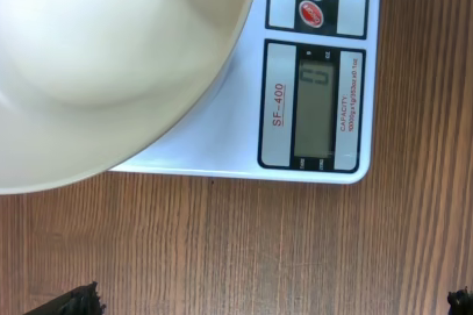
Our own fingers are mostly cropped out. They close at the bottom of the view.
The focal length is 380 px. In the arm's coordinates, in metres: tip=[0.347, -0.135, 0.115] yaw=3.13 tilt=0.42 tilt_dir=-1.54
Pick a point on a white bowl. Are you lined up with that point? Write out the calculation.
White bowl: at (71, 54)
Going straight down, the gripper lands at: (287, 226)
Offset right in the picture ≈ -0.103 m
Offset up in the picture ≈ 0.087 m
Picture right, in the arm's axes = (cos(yaw), sin(yaw)) = (cos(3.13), sin(3.13)) = (-1.000, 0.012)
Picture up, in the arm's axes = (-sin(yaw), cos(yaw)) = (-0.012, -1.000)
Move = offset right * picture right + offset up * picture up = -0.103 * (-1.000, 0.012) + 0.087 * (-0.012, -1.000) = (0.102, -0.088) m
New position = tip + move = (0.347, -0.135) + (0.102, -0.088) = (0.449, -0.223) m
Length of the move = sqrt(0.102^2 + (-0.088)^2) = 0.135 m
Lined up (within 0.02 m)? 0.135 >= 0.02, so no
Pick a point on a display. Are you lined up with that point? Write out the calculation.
Display: at (314, 117)
Going straight down, the gripper lands at: (287, 226)
Offset right in the picture ≈ 0.014 m
Offset up in the picture ≈ 0.061 m
Picture right, in the arm's axes = (cos(yaw), sin(yaw)) = (cos(3.13), sin(3.13)) = (-1.000, 0.012)
Picture up, in the arm's axes = (-sin(yaw), cos(yaw)) = (-0.012, -1.000)
Move = offset right * picture right + offset up * picture up = 0.014 * (-1.000, 0.012) + 0.061 * (-0.012, -1.000) = (-0.015, -0.061) m
New position = tip + move = (0.347, -0.135) + (-0.015, -0.061) = (0.332, -0.196) m
Length of the move = sqrt((-0.015)^2 + (-0.061)^2) = 0.063 m
Lined up (within 0.02 m)? 0.063 >= 0.02, so no
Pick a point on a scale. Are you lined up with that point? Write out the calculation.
Scale: at (278, 123)
Going straight down, the gripper lands at: (287, 226)
Offset right in the picture ≈ -0.005 m
Offset up in the picture ≈ 0.057 m
Picture right, in the arm's axes = (cos(yaw), sin(yaw)) = (cos(3.13), sin(3.13)) = (-1.000, 0.012)
Picture up, in the arm's axes = (-sin(yaw), cos(yaw)) = (-0.012, -1.000)
Move = offset right * picture right + offset up * picture up = -0.005 * (-1.000, 0.012) + 0.057 * (-0.012, -1.000) = (0.004, -0.057) m
New position = tip + move = (0.347, -0.135) + (0.004, -0.057) = (0.351, -0.192) m
Length of the move = sqrt(0.004^2 + (-0.057)^2) = 0.057 m
Lined up (within 0.02 m)? 0.057 >= 0.02, so no
